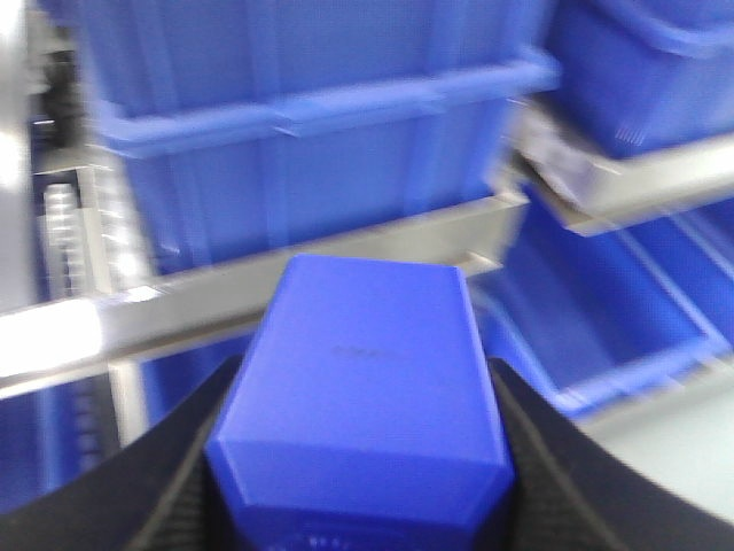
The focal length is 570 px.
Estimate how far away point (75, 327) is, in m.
0.50
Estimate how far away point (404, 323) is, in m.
0.11
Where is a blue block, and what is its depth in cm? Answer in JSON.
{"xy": [368, 333], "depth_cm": 10.7}
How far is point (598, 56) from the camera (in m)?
0.63
